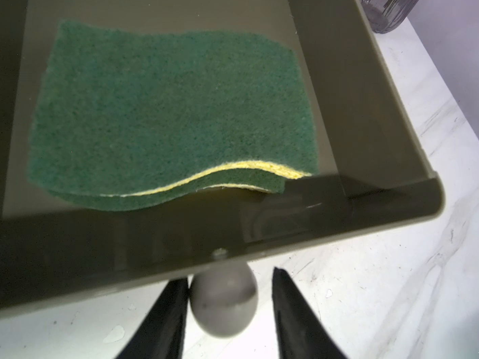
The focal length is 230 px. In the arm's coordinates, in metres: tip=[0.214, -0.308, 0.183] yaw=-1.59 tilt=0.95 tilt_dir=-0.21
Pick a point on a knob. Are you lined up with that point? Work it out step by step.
Knob: pixel (225, 300)
Where the gripper would land if it went straight down: (233, 281)
Gap right in the image: about -0.006 m
Gap up in the image: about -0.005 m
Image right, in the arm's axes = (cos(yaw), sin(yaw)) = (cos(-1.59), sin(-1.59)) = (-0.019, -1.000)
Image up, in the arm's axes = (-sin(yaw), cos(yaw)) = (1.000, -0.019)
Move = gap right * image right + gap up * image up = -0.006 * (-0.019, -1.000) + (-0.005) * (1.000, -0.019) = (-0.005, 0.006) m
New position = tip + move = (0.214, -0.308) + (-0.005, 0.006) = (0.209, -0.302) m
Length of the move = sqrt((-0.005)^2 + 0.006^2) = 0.008 m
Lined up (within 0.02 m)? 0.008 < 0.02, so yes
